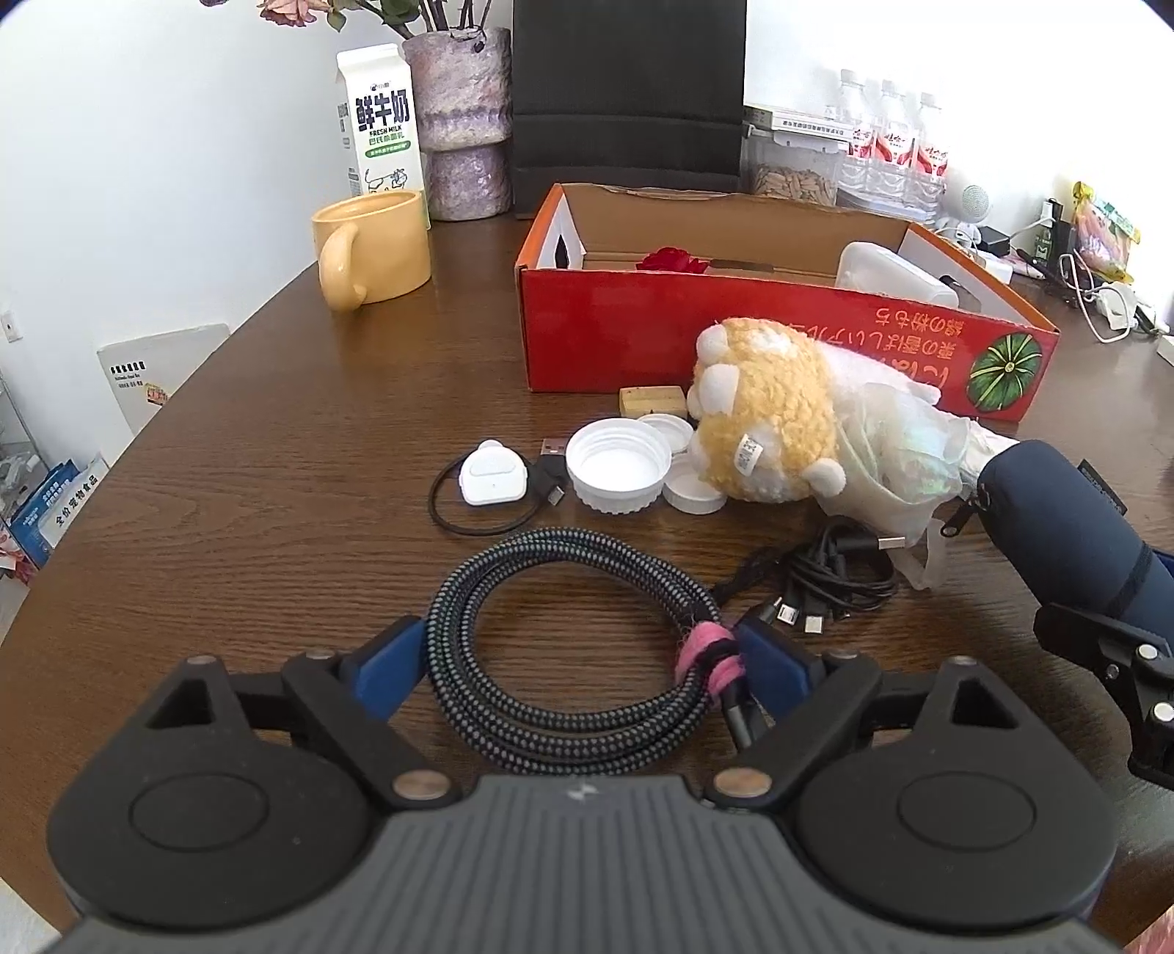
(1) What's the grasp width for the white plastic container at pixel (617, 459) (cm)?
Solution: I'd put it at 3.9 centimeters.
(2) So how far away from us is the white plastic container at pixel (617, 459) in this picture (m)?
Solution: The depth is 0.210 meters.
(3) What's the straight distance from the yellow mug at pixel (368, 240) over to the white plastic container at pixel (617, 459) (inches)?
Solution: 11.5 inches or so.
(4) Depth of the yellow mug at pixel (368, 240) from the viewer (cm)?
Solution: I'd say 36.2 centimeters.
